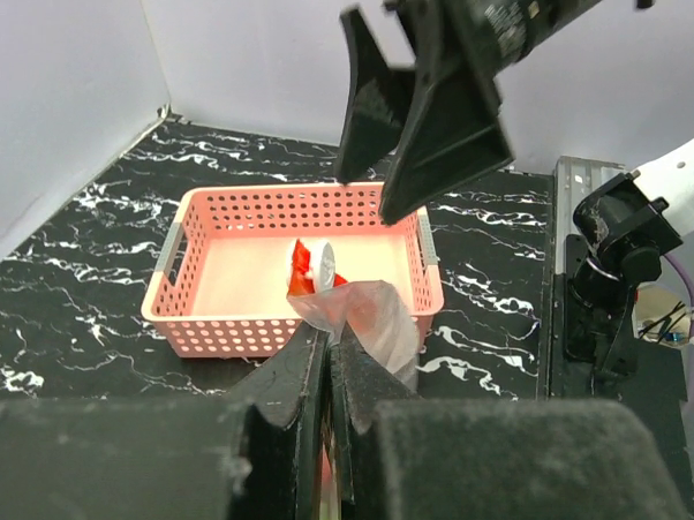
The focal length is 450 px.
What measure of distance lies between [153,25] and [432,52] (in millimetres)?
772

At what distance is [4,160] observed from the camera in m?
0.61

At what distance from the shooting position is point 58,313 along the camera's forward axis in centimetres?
53.7

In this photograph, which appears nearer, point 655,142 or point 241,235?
point 241,235

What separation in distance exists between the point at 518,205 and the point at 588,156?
17.1 centimetres

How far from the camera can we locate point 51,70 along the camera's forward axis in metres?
0.66

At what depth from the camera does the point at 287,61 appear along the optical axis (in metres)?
0.76

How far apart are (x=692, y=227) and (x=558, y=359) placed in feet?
0.57

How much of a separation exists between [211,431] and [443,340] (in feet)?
1.60

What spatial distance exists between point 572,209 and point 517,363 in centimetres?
28.4

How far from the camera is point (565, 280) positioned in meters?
0.55

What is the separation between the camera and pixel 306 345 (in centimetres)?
11.2

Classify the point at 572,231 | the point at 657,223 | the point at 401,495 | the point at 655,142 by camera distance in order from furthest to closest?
the point at 655,142 → the point at 572,231 → the point at 657,223 → the point at 401,495

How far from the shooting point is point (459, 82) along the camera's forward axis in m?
0.24

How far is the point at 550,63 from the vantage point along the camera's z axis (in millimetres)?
644

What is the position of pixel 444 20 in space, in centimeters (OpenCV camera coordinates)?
(4.7, -11.6, 22.0)

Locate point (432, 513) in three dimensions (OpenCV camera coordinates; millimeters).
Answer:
(5, 16, 29)

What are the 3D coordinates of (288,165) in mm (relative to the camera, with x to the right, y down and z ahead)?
(-97, -156, 748)

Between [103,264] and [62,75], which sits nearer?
[103,264]

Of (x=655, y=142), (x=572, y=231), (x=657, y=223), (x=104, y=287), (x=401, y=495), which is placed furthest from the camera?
(x=655, y=142)

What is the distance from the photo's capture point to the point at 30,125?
0.64 meters

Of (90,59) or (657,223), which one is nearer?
(657,223)

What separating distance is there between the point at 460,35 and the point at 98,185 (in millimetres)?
681
